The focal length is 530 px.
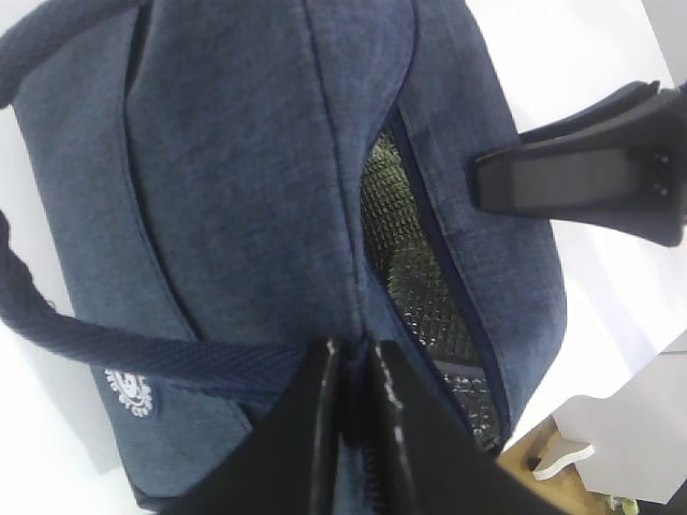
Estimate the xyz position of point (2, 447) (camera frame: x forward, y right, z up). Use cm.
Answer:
(24.7, -15.9, -9.7)

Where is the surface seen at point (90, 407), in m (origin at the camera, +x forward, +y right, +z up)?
(0.269, -0.128, -0.084)

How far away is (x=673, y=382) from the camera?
898 millimetres

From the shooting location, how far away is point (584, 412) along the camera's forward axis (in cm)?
103.9

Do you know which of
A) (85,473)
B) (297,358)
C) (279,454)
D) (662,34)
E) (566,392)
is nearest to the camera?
(279,454)

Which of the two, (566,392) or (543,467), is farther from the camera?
(543,467)

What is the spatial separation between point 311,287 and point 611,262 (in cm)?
50.1

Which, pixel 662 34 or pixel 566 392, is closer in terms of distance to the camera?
pixel 566 392

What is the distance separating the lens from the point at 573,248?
50.7cm

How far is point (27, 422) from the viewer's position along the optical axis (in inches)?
10.00

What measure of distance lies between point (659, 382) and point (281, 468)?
1.03 m

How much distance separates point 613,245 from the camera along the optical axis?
54.3 cm

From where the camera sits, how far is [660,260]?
58.5 centimetres

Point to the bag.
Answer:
(237,161)

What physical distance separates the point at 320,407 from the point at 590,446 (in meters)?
1.13

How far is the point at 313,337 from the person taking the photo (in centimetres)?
11.7

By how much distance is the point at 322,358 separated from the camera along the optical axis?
10.5cm
